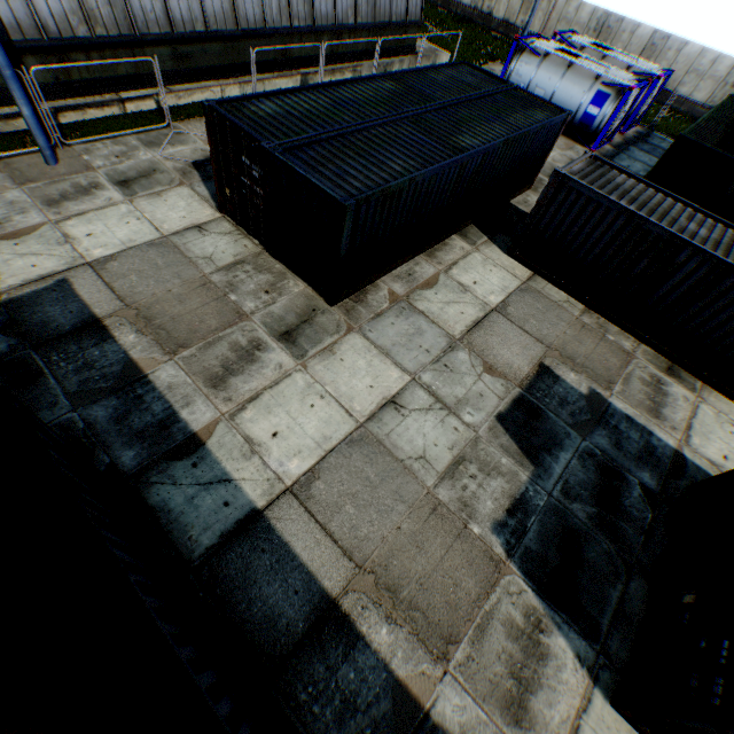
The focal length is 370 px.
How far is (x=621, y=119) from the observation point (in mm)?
20844

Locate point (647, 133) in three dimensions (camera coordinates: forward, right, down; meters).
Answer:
(24.06, 18.39, -15.30)

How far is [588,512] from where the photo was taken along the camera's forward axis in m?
7.87

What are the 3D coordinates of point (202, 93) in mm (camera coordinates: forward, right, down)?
(15508, -6954, -11558)

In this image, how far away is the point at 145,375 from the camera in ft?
26.0

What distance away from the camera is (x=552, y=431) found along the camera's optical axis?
8.92 m

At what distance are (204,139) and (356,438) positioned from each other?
523 inches

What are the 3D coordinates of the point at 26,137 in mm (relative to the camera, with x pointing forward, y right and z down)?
(12305, -11401, -7710)

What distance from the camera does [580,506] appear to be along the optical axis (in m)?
7.91

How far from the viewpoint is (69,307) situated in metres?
8.57

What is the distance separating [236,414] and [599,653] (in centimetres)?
798

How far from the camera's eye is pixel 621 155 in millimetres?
20844

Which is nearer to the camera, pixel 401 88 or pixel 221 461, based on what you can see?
pixel 221 461

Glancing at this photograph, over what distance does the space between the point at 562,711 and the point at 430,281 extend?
993 cm

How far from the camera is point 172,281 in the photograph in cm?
959

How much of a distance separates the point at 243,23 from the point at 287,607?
843 inches

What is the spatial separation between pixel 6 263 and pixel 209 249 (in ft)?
15.3

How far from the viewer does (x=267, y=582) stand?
6133 millimetres

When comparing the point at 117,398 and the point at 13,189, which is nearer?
the point at 117,398

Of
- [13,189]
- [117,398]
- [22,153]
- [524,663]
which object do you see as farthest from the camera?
[22,153]

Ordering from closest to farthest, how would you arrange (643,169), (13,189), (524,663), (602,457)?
(524,663) → (602,457) → (13,189) → (643,169)

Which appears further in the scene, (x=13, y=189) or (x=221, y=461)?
(x=13, y=189)

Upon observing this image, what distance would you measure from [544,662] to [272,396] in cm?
695
